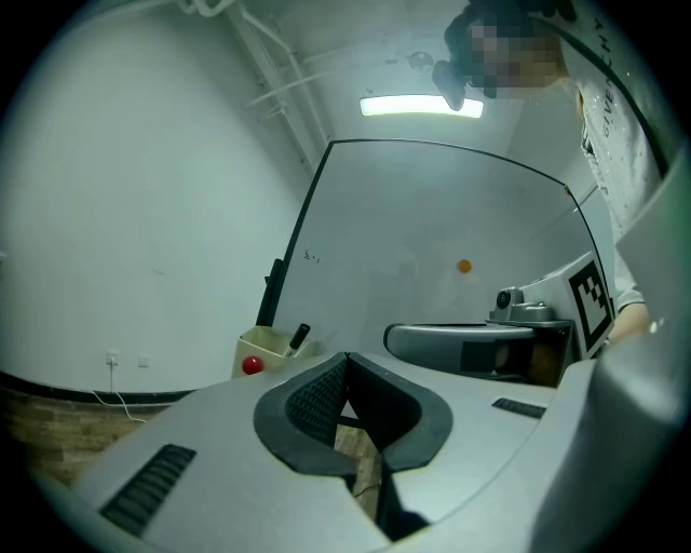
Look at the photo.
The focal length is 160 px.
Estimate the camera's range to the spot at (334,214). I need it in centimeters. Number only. 43.4
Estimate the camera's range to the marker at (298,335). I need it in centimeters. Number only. 23.6
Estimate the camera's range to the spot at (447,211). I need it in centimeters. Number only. 38.7
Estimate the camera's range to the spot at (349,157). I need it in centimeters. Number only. 51.8
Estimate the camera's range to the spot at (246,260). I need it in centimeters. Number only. 154.0
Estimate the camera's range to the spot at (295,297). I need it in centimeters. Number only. 37.2
